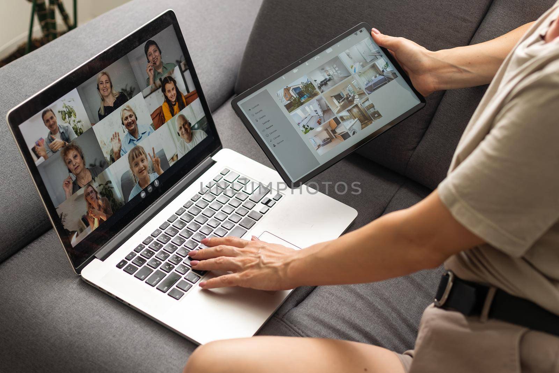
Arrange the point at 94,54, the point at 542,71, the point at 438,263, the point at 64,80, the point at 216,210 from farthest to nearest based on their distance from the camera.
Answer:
the point at 94,54 → the point at 216,210 → the point at 64,80 → the point at 438,263 → the point at 542,71

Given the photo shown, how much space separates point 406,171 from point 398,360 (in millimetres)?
535

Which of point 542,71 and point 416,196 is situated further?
point 416,196

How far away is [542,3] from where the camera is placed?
3.34 ft

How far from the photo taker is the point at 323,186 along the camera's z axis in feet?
3.75

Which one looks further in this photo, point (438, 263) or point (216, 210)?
point (216, 210)

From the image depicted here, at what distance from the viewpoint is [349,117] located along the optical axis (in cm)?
103

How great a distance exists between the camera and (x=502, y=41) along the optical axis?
992 millimetres

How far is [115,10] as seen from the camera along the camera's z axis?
1.35 meters

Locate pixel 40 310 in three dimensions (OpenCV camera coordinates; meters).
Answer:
(-0.43, 0.23, 0.85)

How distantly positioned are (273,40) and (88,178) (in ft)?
2.13

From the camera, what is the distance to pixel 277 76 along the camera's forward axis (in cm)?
100

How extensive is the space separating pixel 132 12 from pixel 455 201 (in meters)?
1.13

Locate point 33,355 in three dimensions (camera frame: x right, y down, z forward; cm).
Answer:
(-43, 29, 82)

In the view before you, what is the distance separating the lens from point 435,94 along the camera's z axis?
111cm

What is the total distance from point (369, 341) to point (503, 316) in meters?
0.29

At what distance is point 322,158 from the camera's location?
40.5 inches

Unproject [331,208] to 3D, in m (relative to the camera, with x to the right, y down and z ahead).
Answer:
(0.11, 0.05, 1.04)

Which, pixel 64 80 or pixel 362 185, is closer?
pixel 64 80

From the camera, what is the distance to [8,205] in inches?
37.3

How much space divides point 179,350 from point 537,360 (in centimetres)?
55

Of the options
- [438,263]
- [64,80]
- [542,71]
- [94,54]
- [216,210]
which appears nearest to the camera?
[542,71]

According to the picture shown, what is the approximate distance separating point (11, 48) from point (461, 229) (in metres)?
2.09
